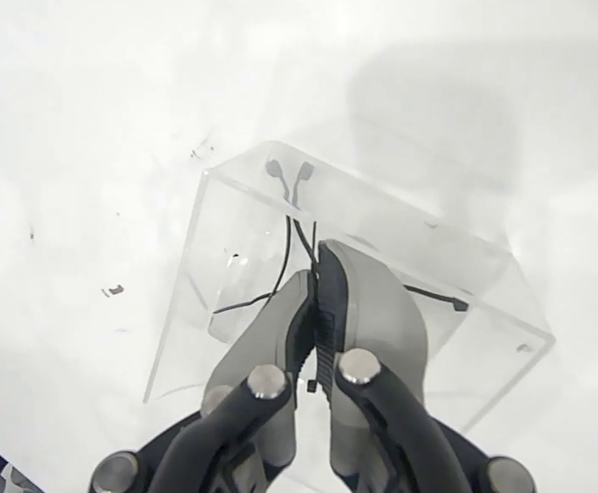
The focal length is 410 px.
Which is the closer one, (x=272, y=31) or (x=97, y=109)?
(x=272, y=31)

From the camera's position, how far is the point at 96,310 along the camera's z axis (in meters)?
0.176

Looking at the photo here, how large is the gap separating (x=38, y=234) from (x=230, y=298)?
8.8 cm

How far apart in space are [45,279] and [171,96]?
0.106 m

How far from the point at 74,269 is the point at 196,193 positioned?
73 mm

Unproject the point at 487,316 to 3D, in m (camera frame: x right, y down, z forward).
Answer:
(0.062, 0.023, 0.129)

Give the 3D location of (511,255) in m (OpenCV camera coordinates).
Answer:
(0.064, 0.003, 0.120)

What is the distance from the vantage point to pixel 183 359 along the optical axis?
173 mm

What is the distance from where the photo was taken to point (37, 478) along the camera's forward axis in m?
0.259

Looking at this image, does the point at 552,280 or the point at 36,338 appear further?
the point at 36,338

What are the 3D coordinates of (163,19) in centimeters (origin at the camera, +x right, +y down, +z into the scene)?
(-3.8, -6.6, 12.1)

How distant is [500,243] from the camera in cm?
11.9

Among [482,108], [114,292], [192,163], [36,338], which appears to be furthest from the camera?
[36,338]

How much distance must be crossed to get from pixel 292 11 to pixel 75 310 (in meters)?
0.150

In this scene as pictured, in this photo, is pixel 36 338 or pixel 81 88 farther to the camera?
pixel 36 338

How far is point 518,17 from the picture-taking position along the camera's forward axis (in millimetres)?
97

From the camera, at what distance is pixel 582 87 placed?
9.9 cm

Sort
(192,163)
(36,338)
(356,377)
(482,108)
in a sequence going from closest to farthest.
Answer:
1. (356,377)
2. (482,108)
3. (192,163)
4. (36,338)

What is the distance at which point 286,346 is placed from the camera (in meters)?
0.099

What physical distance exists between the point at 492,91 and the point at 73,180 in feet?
0.466

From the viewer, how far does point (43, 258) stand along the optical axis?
0.568ft

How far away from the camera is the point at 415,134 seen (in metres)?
0.114

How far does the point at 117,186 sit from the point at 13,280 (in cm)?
8.5
